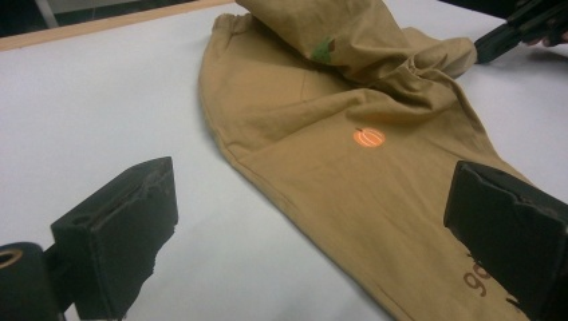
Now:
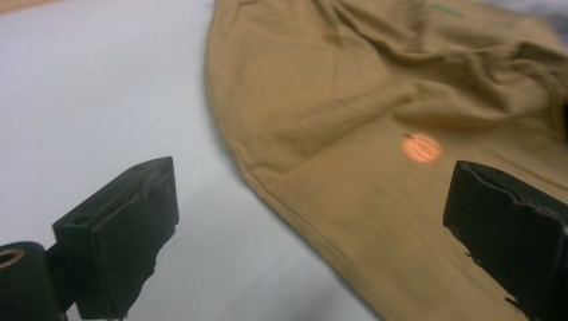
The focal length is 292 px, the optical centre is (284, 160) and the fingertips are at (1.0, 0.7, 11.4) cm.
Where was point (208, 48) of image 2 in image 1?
[202, 65]
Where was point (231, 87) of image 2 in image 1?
[217, 90]
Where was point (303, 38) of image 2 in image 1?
[277, 59]
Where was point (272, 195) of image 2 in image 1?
[242, 165]
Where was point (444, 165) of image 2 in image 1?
[385, 149]
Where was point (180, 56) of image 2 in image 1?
[180, 72]
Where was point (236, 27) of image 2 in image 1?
[226, 51]
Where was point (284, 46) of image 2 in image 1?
[262, 64]
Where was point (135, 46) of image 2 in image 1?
[145, 65]
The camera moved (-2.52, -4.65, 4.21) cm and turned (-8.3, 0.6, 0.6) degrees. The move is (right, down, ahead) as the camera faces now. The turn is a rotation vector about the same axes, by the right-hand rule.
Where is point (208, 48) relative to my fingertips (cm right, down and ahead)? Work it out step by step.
Match in image 1: (202, 65)
Lens distortion: small
Without the rotation = (202, 65) rotated by (8.3, -0.6, -0.6) degrees = (192, 16)
Parallax in y = 16 − 48 = -32 px
Pixels from centre = 16 − 160 = -144 px
Depth = (focal length × move down − pixels from centre × move ahead) ÷ parallax = (292 × (-4.65) − (-144) × 4.21) ÷ (-32) = (-1357.8 − (-606.24)) ÷ (-32) = -751.56 ÷ (-32) = 23.5 cm
Right of the camera = (x − centre x) × depth ÷ focal length = (208 − 284) × 23.5 ÷ 292 = -6.1 cm
Down from the camera = (y − centre y) × depth ÷ focal length = (48 − 160) × 23.5 ÷ 292 = -9.0 cm
From the fingertips = (right, down, depth) − fingertips = (-6.1, -9.0, 23.5) − (1.0, 0.7, 11.4) = (-7.1, -9.7, 12.1) cm
Between the fingers? no
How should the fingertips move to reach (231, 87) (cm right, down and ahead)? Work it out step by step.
Match in image 1: (217, 90)
Lens distortion: small
Without the rotation = (217, 90) rotated by (8.3, -0.6, -0.6) degrees = (210, 44)
Parallax in y = 44 − 87 = -43 px
Pixels from centre = 44 − 160 = -116 px
Depth = (focal length × move down − pixels from centre × move ahead) ÷ parallax = (292 × (-4.65) − (-116) × 4.21) ÷ (-43) = (-1357.8 − (-488.36)) ÷ (-43) = -869.44 ÷ (-43) = 20.2 cm
Right of the camera = (x − centre x) × depth ÷ focal length = (231 − 284) × 20.2 ÷ 292 = -3.7 cm
Down from the camera = (y − centre y) × depth ÷ focal length = (87 − 160) × 20.2 ÷ 292 = -5.0 cm
From the fingertips = (right, down, depth) − fingertips = (-3.7, -5.0, 20.2) − (1.0, 0.7, 11.4) = (-4.7, -5.7, 8.8) cm
Between the fingers? no
